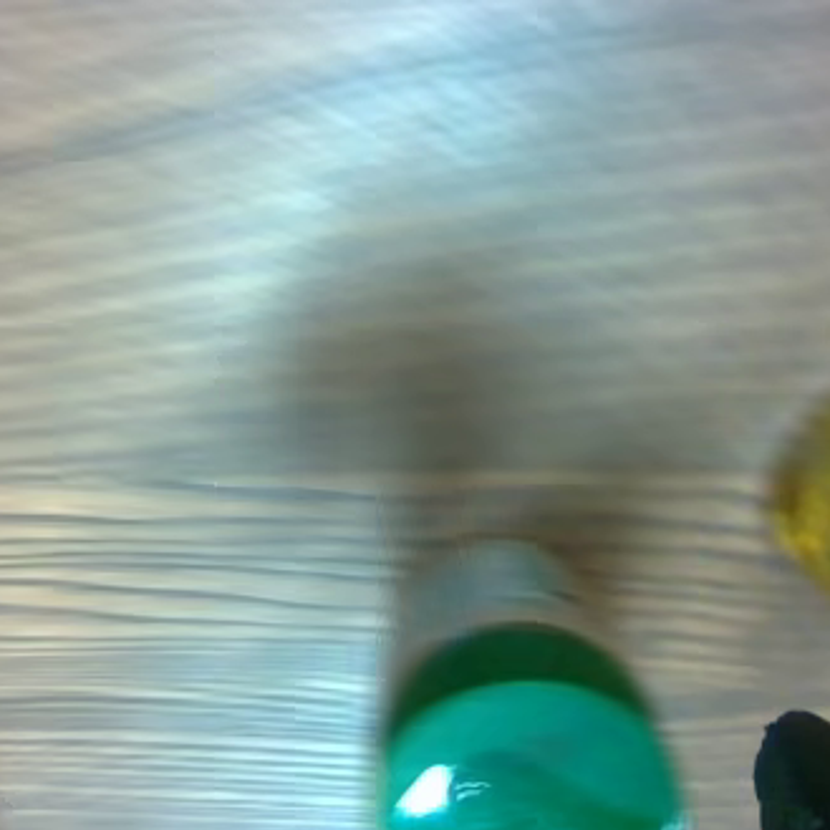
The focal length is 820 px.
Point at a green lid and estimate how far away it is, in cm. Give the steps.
Pixel: (531, 798)
Edge pixels: (384, 794), (677, 794)
Span in the image = 677 - 384 = 293 px
Physical span: about 5.7 cm
Depth = focal length * physical span / span in the image = 820 * 5.7 / 293 = 16.0 cm
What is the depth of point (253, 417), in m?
0.237
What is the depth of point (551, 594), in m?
0.204
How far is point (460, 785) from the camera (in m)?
0.158
